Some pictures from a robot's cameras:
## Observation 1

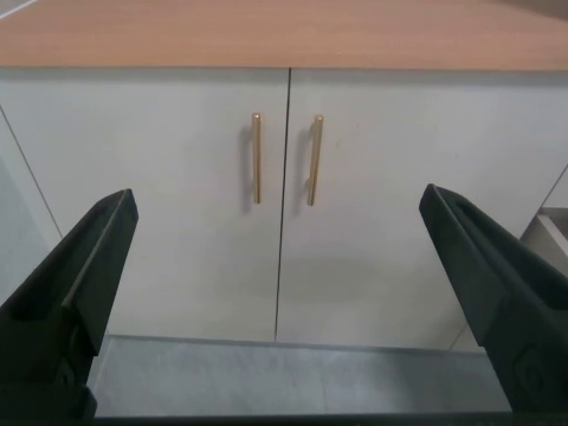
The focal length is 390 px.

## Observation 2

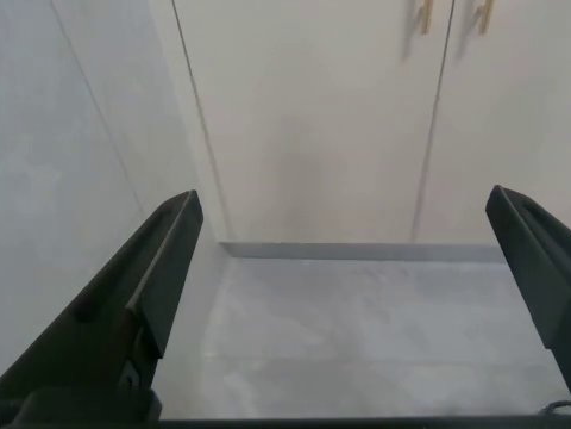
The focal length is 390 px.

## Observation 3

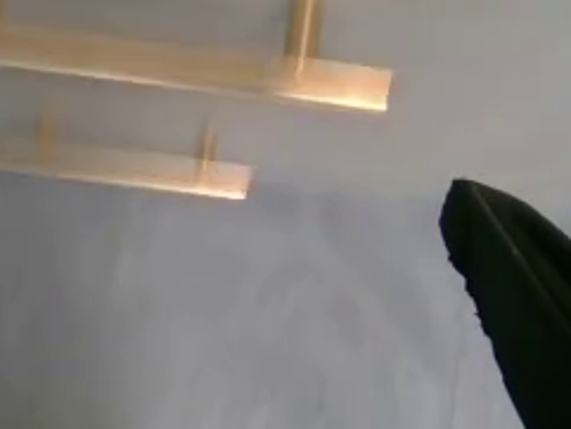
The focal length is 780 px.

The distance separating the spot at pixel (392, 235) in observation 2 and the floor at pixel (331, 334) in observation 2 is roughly 9 in.
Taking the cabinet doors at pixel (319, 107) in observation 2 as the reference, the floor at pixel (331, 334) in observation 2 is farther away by 8 in.
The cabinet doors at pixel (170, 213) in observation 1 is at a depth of 21 in.
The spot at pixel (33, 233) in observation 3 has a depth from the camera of 22 in.
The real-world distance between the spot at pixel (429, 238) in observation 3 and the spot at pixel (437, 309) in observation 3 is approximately 2 in.
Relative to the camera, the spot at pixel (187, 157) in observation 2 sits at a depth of 24 in.
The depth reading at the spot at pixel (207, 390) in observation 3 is 23 in.
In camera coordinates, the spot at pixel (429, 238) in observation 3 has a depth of 25 in.
